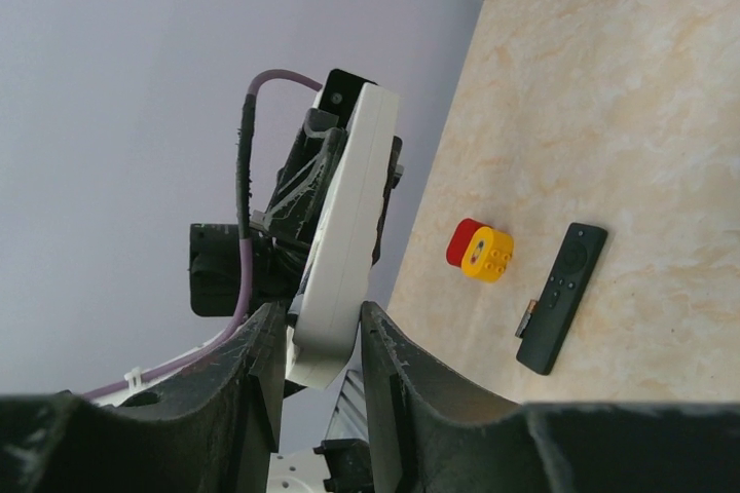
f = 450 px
(1) How wide should I open the fingers to get around the black remote at (552, 317), in mm? A rough figure will do.
Solution: about 34 millimeters
(2) From end to end, how long is the black remote at (552, 317), in mm? A rough figure will do.
Solution: about 148 millimeters
(3) From the camera, how far is the black remote at (552, 317), in mm? A rough figure will do.
Solution: about 428 millimeters
